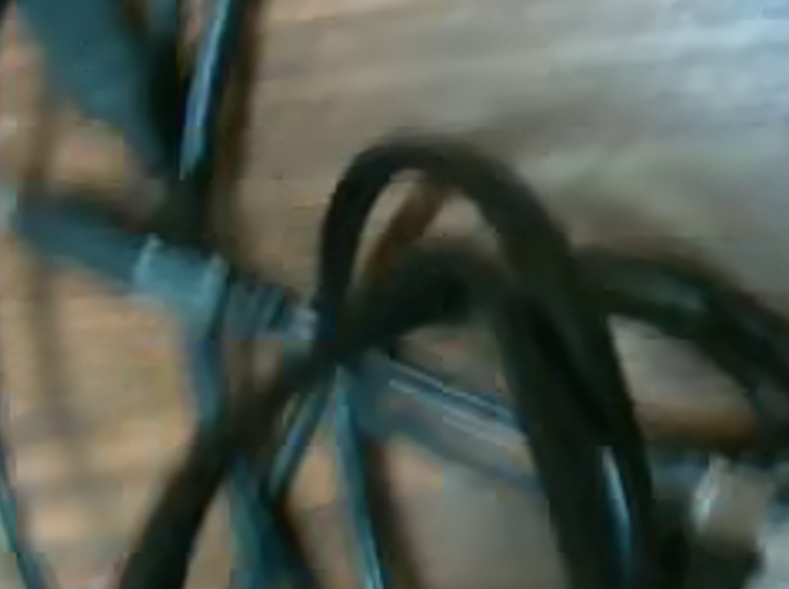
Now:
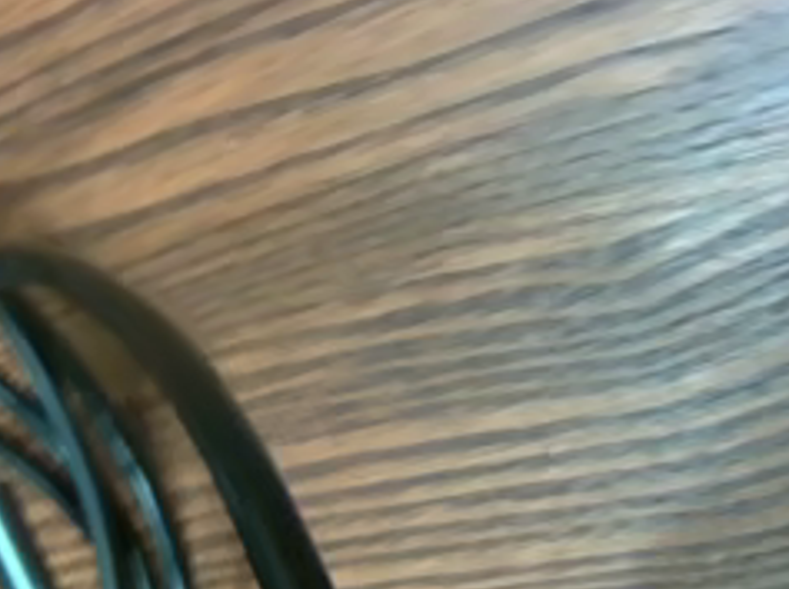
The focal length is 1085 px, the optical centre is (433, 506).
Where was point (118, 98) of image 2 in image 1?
out of view
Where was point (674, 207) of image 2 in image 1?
out of view
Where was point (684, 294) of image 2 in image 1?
out of view
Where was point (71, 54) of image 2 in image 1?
out of view
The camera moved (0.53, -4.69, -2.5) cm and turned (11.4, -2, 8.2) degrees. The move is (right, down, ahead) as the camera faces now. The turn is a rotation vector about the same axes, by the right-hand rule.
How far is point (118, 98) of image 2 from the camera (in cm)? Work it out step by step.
In image 1: out of view, so can't triangulate
Estimated depth ≈ 16.8 cm
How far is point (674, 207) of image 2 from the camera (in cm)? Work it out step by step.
In image 1: out of view, so can't triangulate
Estimated depth ≈ 13.9 cm
